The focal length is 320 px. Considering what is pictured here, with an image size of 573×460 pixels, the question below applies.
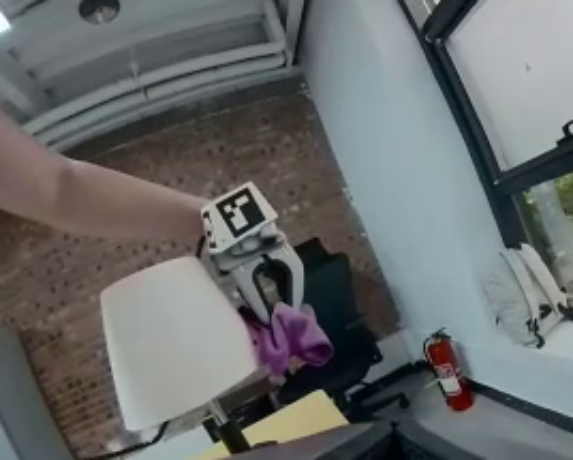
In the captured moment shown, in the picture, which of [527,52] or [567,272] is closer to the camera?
[527,52]

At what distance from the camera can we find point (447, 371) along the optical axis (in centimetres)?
141.2

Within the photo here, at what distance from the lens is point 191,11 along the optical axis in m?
2.071

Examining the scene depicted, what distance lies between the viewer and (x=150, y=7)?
1919 mm

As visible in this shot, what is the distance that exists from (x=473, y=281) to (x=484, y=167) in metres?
0.531

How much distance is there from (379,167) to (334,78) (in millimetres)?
698

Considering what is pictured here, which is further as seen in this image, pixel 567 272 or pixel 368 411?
pixel 368 411

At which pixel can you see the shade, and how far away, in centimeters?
[176, 345], 37.2 centimeters

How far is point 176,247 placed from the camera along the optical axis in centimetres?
229.8

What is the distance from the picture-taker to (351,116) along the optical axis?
1948 millimetres

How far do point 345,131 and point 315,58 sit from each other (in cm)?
61.5

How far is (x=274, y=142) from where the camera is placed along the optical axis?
97.19 inches

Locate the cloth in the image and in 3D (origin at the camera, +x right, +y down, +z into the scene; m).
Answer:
(289, 341), at (0.000, 0.145, 0.419)

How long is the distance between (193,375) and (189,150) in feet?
7.440

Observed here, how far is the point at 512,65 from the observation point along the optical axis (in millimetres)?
996

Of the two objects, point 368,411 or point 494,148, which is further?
point 368,411

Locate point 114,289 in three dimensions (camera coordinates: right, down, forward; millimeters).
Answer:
(-218, 70, 409)

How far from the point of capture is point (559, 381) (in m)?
0.823

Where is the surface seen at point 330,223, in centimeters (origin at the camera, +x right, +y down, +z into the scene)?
(31.3, -5.0, 237.7)
